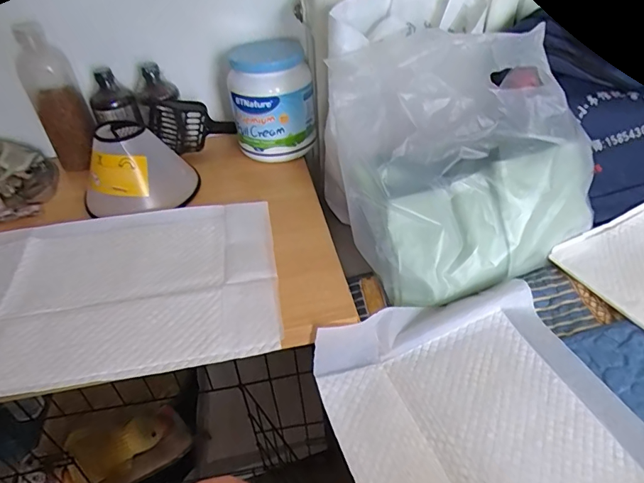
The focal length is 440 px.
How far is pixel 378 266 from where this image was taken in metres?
0.59

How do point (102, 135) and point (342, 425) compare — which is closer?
point (342, 425)

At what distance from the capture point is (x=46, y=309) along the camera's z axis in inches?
20.52

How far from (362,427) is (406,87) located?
386 millimetres

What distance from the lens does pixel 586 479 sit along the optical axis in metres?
0.42

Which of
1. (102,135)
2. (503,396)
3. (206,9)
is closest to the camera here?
(503,396)

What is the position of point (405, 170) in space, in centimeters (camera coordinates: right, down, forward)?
(10.4, -8.8, 55.2)

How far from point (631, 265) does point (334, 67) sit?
49.2cm

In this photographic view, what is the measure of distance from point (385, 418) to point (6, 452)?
821 millimetres

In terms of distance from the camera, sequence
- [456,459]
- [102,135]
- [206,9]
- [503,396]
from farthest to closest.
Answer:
[206,9] > [102,135] > [503,396] > [456,459]

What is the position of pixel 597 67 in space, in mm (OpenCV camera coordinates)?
(439, -276, 705)

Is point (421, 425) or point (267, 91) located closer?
point (421, 425)

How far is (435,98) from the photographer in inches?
20.86

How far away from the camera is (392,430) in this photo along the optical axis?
0.47 metres

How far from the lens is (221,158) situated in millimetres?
829

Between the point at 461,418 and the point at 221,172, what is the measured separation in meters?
0.55

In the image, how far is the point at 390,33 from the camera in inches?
27.27

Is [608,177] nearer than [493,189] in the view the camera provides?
No

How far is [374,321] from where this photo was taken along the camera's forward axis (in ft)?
1.74

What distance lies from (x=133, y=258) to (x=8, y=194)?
28.9 centimetres

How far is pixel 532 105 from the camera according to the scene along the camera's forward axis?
538 mm

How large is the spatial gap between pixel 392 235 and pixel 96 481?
27.25 inches

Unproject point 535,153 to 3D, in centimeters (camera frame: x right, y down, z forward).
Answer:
(27.2, -11.3, 56.6)
